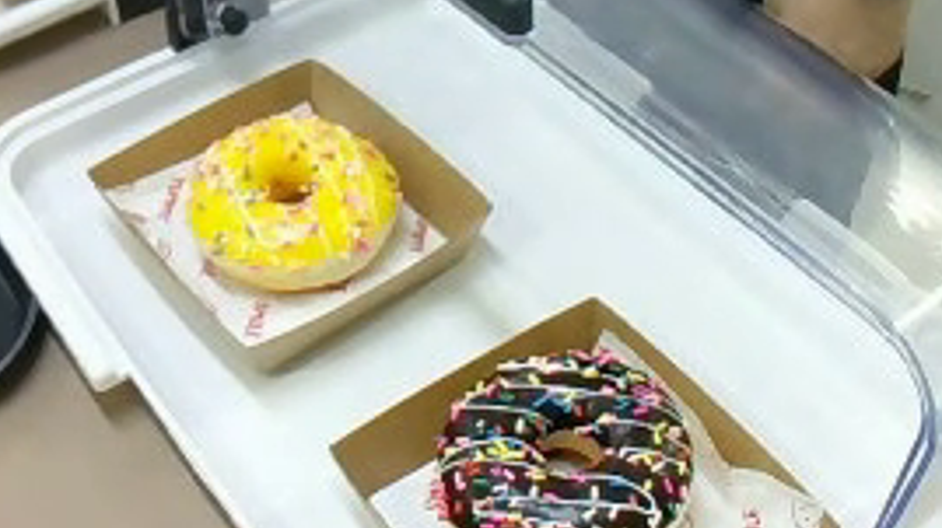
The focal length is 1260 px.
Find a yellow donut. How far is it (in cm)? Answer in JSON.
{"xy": [295, 197], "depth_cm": 56.7}
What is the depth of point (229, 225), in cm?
54.1
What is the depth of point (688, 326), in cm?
53.7
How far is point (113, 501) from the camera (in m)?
0.486
